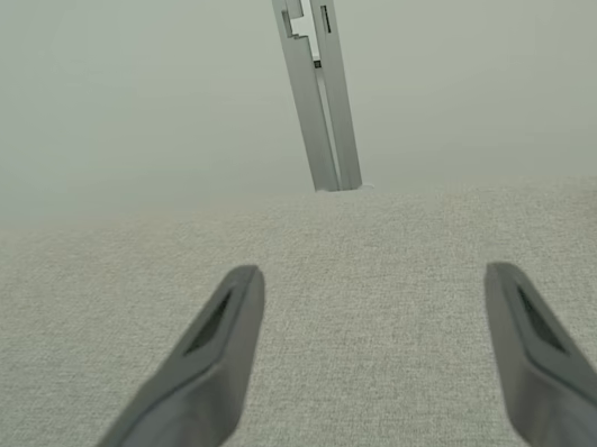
Between point (379,275) and point (541,363), which is at greater depth?
A: point (541,363)
B: point (379,275)
B
What distance is point (48,377) from the camera at?
A: 7 inches
B: 28 inches
C: 3 inches
D: 14 inches
D
What distance is point (73,349) from the camera at?
A: 8 inches
B: 14 inches
B
